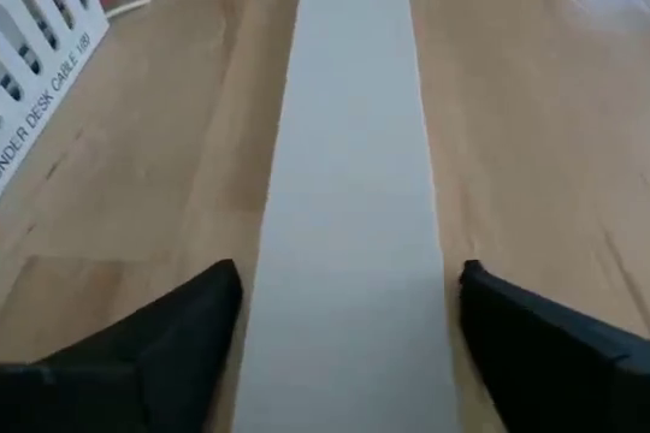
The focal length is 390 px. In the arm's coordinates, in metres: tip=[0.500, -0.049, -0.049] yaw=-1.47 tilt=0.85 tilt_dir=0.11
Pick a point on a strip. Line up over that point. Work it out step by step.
Strip: pixel (353, 217)
Where the gripper would land: (348, 283)
Offset right in the image ≈ 0.000 m
Offset up in the image ≈ 0.014 m
Image right, in the arm's axes = (cos(yaw), sin(yaw)) = (cos(-1.47), sin(-1.47)) = (0.101, -0.995)
Image up, in the arm's axes = (-sin(yaw), cos(yaw)) = (0.995, 0.101)
Move = offset right * image right + offset up * image up = 0.000 * (0.101, -0.995) + 0.014 * (0.995, 0.101) = (0.014, 0.001) m
New position = tip + move = (0.500, -0.049) + (0.014, 0.001) = (0.514, -0.048) m
Distance to move = sqrt(0.014^2 + 0.001^2) = 0.014 m
Lined up to begin with (within 0.02 m)? 0.014 < 0.02, so yes
